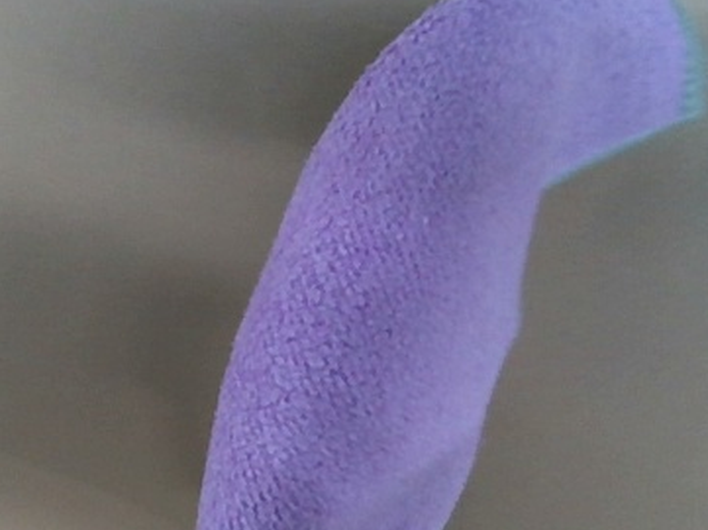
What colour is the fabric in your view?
It is purple, with a thin teal edge.
Checking: how far is the cloth at <387, 344> from my camera right now? Tell me briefly.
Looks like 138 mm.
From the camera, how far is the spot at pixel <387, 67>? Answer in a sentence.
The camera is 152 mm from the spot at pixel <387, 67>.
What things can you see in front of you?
I can see a single piece of soft, textured fabric against a plain, blurry background.
Work out whether the spot at pixel <295, 220> or the spot at pixel <324, 67> is the more distant one. Answer in a sentence.
It would be the spot at pixel <324, 67>.
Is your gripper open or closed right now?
I can't tell, because no part of my gripper is visible in this view.
